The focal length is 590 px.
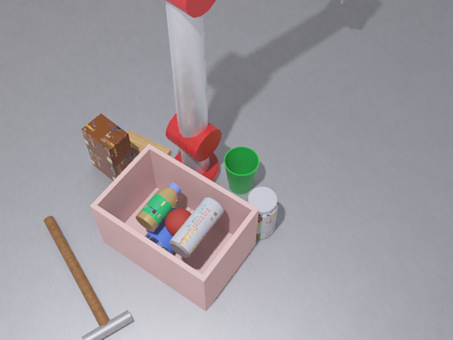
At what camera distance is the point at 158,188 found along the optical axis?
1470 millimetres

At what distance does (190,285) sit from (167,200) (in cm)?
19.2

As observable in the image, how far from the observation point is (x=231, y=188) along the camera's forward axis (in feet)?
4.813

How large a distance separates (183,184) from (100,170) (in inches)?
10.44

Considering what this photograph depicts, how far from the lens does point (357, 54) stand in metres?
1.736

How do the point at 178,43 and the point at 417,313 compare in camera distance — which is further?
the point at 417,313

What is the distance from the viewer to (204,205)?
126.0 cm

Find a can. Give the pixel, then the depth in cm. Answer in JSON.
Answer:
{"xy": [197, 227], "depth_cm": 123.2}

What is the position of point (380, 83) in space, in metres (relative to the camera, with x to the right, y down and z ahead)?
(0.438, -0.247, 1.675)

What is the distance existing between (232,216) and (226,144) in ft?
0.930

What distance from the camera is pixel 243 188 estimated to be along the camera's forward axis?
143.7 cm

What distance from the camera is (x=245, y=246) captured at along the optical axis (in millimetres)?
1314

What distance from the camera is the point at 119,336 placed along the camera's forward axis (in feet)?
4.175

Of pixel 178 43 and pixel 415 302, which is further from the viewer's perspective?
pixel 415 302

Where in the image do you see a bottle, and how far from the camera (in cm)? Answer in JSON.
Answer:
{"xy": [158, 207], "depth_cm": 127.9}

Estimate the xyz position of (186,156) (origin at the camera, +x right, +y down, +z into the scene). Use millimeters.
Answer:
(-95, -31, 1401)

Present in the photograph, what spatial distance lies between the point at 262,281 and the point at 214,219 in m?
0.203

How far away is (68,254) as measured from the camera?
53.14 inches
